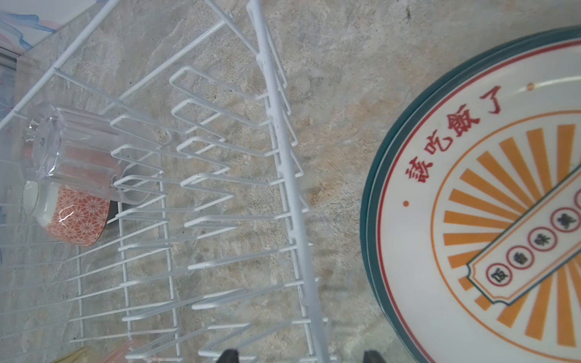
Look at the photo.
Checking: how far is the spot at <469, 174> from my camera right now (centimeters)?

15.3 cm.

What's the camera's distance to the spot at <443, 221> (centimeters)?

15.6 cm.

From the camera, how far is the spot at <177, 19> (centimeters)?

35.9 cm.

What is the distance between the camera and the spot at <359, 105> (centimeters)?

22.4 cm.

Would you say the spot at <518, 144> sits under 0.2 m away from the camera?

Yes.

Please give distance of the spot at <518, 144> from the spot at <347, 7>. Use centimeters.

16.7 cm.

